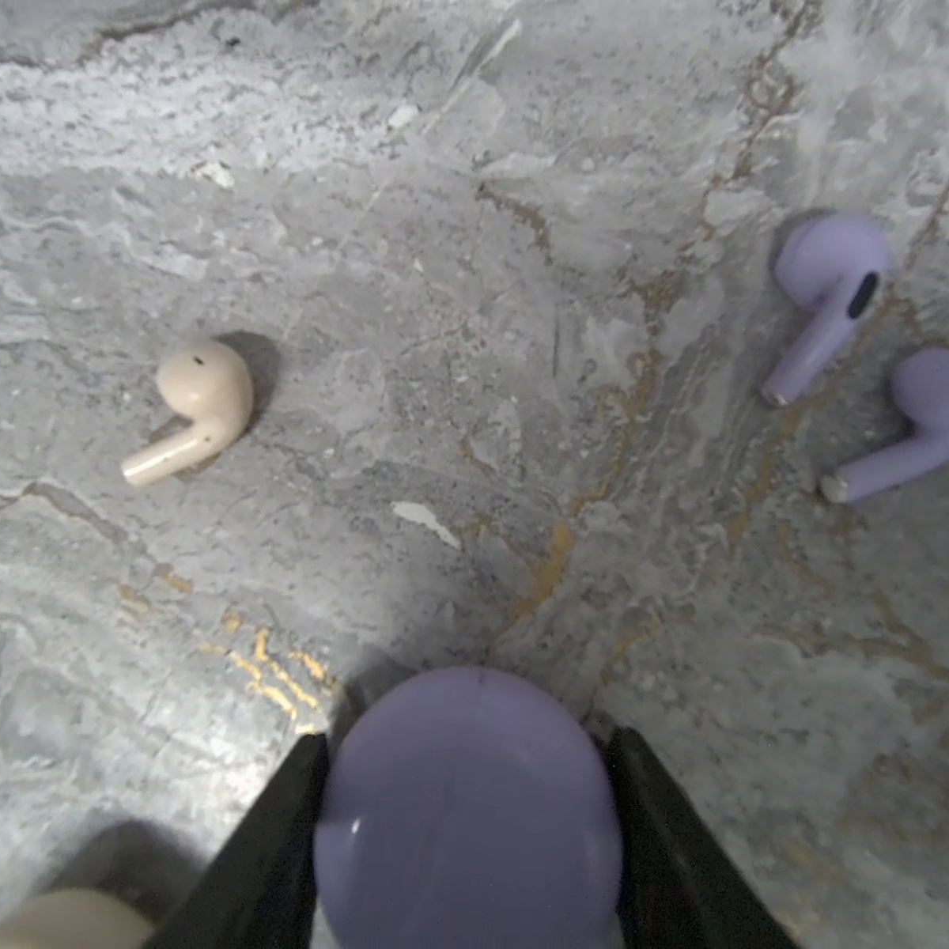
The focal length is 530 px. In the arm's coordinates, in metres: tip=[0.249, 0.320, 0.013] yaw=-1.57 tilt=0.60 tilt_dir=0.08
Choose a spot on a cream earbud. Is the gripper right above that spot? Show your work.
Cream earbud: pixel (202, 402)
Going straight down, the gripper lands at: (474, 766)
Offset right in the image ≈ -0.050 m
Offset up in the image ≈ 0.060 m
Image right, in the arm's axes = (cos(yaw), sin(yaw)) = (cos(-1.57), sin(-1.57)) = (0.001, -1.000)
Image up, in the arm's axes = (-sin(yaw), cos(yaw)) = (1.000, 0.001)
Move = offset right × image right + offset up × image up = -0.050 × (0.001, -1.000) + 0.060 × (1.000, 0.001) = (0.060, 0.050) m
New position = tip + move = (0.249, 0.320) + (0.060, 0.050) = (0.309, 0.370) m
Length of the move = √(0.060² + 0.050²) = 0.078 m
Lined up (within 0.02 m)? 0.078 ≥ 0.02, so no
